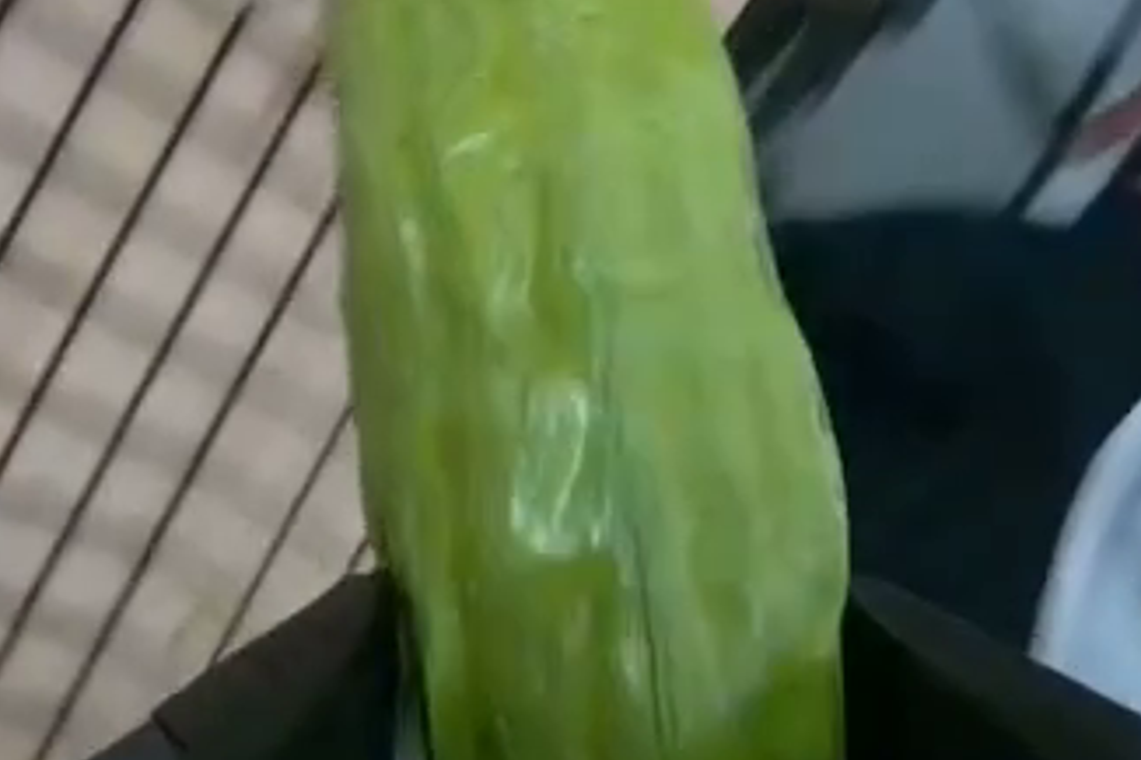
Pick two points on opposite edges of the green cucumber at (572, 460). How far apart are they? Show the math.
Real size ≈ 3.8 cm
Edge pixels: (361, 487), (826, 429)
Size in pixels = √((826 - 361)² + (487 - 429)²) = 469 px
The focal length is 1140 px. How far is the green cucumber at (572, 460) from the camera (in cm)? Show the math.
Distance from the camera = focal length · real size / size in pixels = 1140 · 3.8 / 469 = 9.2 cm
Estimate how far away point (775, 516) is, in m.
0.088
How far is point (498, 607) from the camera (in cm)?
8.5
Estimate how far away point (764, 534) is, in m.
0.088
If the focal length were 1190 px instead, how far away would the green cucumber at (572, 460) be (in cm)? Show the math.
Distance from the camera = focal length · real size / size in pixels = 1190 · 3.8 / 469 = 9.6 cm
